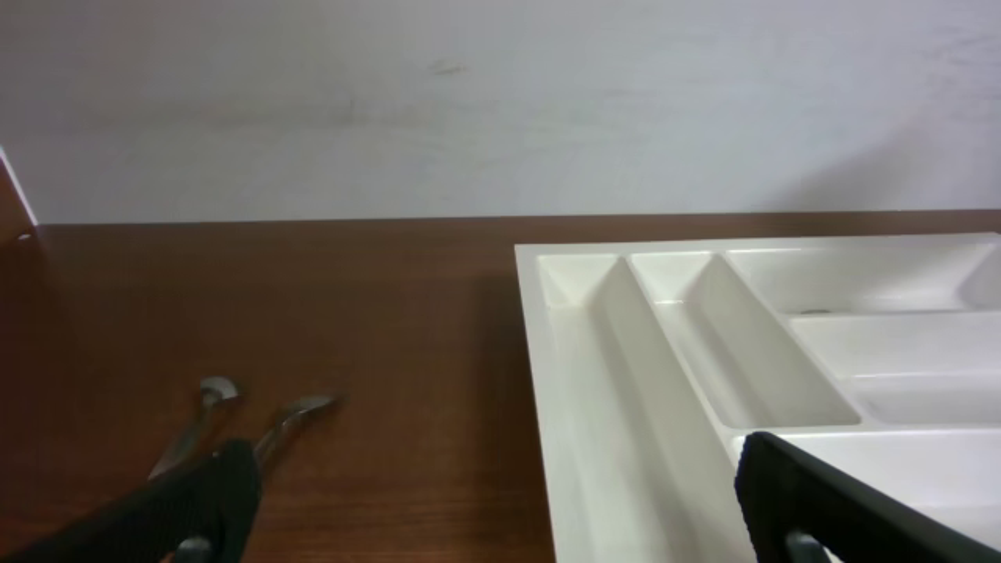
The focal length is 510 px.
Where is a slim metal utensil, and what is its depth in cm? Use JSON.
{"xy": [221, 390], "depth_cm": 35.4}
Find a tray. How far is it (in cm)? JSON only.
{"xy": [659, 380], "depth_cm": 33.1}
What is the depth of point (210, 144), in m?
0.571
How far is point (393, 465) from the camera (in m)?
0.303
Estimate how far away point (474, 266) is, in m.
0.511
